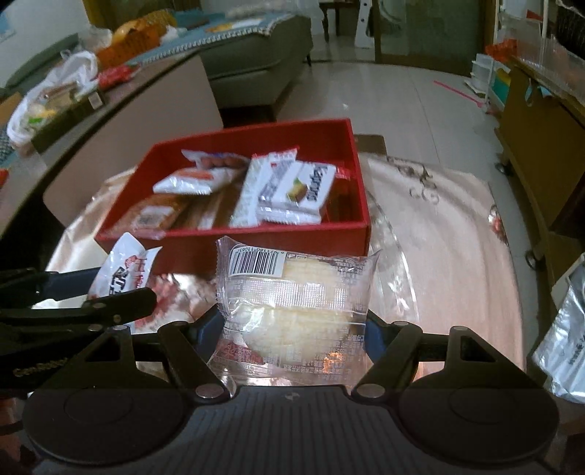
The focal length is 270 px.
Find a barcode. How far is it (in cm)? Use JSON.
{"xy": [256, 262], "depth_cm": 12.6}
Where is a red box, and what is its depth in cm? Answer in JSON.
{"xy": [293, 238], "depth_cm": 22.0}
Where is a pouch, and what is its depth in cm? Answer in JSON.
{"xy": [124, 274], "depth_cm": 16.1}
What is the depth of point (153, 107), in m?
0.503
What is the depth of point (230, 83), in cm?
77.0
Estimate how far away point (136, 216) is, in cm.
25.2
